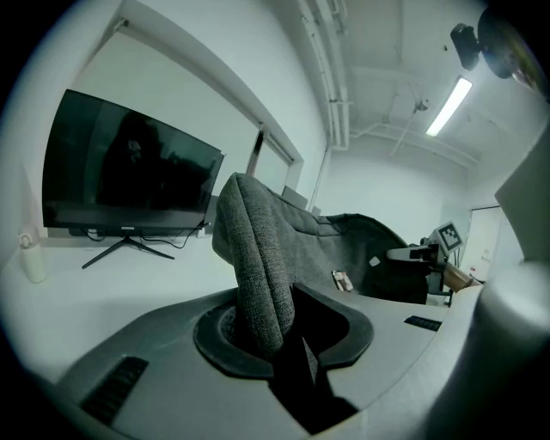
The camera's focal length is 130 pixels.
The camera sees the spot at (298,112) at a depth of 1.21 m.
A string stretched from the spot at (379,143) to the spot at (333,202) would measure 1.74 m.
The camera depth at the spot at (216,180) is 0.88 m.
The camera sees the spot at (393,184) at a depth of 2.08 m.
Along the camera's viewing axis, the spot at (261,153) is 1.24 m out.
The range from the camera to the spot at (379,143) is 2.17 m.
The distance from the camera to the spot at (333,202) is 2.60 m.
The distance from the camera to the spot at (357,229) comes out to 0.28 m.
